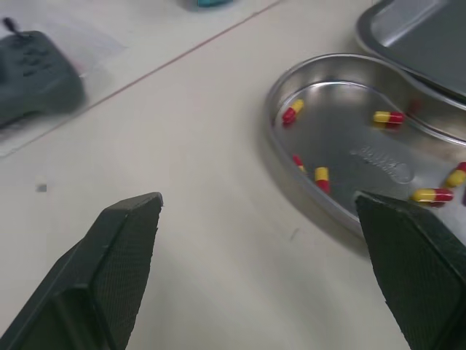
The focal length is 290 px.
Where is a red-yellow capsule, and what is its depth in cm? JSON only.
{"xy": [424, 195], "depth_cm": 16.2}
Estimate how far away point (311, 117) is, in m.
0.21
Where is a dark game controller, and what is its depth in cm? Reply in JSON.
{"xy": [39, 82], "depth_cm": 21.2}
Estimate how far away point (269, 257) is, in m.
0.16
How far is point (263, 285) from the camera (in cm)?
14.8
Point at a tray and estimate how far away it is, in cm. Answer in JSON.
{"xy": [342, 87], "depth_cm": 22.1}
